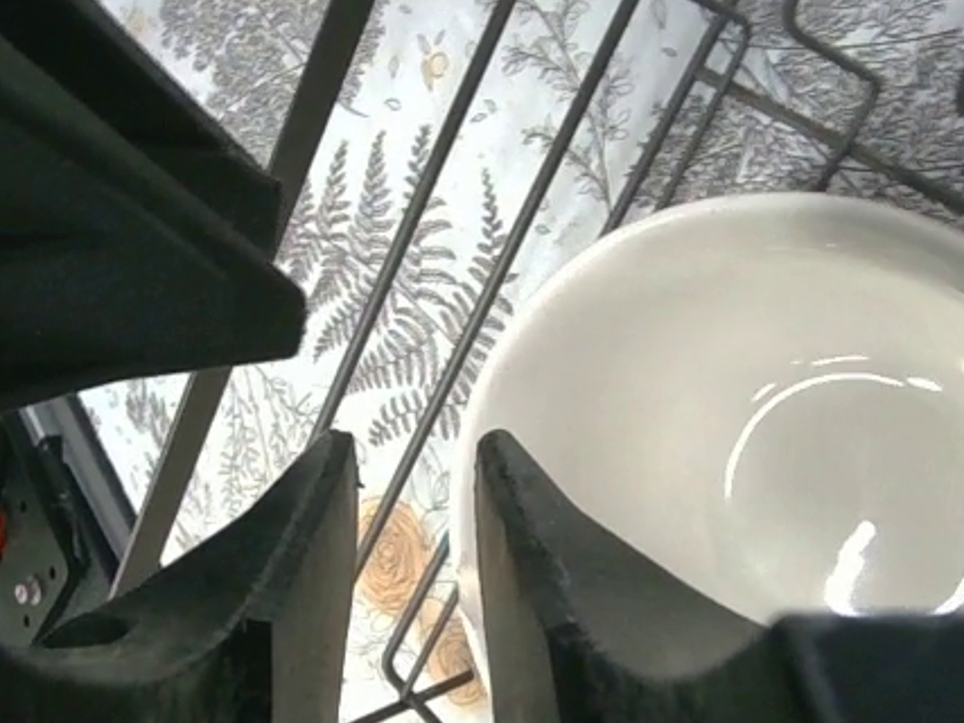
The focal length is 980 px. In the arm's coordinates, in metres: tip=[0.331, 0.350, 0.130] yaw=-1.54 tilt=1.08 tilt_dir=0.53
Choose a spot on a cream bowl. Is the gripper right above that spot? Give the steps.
Cream bowl: pixel (831, 432)
Where the gripper would land: (754, 403)
Error right in the picture ≈ 0.026 m
Error up in the picture ≈ -0.004 m
Picture right, in the arm's axes = (cos(yaw), sin(yaw)) = (cos(-1.54), sin(-1.54)) = (0.031, -1.000)
Picture up, in the arm's axes = (-sin(yaw), cos(yaw)) = (1.000, 0.031)
Move = error right × picture right + error up × picture up = 0.026 × (0.031, -1.000) + (-0.004) × (1.000, 0.031) = (-0.003, -0.026) m
New position = tip + move = (0.331, 0.350) + (-0.003, -0.026) = (0.328, 0.324) m
Length of the move = √((-0.003)² + (-0.026)²) = 0.026 m
Lined up (within 0.02 m)? 0.026 ≥ 0.02, so no
